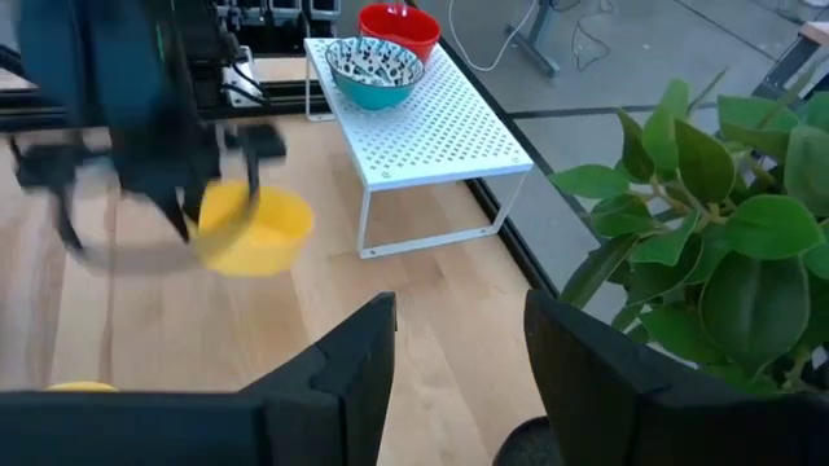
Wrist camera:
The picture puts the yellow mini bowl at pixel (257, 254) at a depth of 393 millimeters.
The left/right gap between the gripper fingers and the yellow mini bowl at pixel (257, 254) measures 161 millimeters to the left.
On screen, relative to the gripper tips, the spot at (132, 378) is lower.
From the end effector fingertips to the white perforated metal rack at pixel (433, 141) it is 429 millimeters.
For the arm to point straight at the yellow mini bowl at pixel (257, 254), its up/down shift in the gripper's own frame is 99 millimeters down.
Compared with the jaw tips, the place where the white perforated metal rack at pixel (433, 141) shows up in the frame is higher.
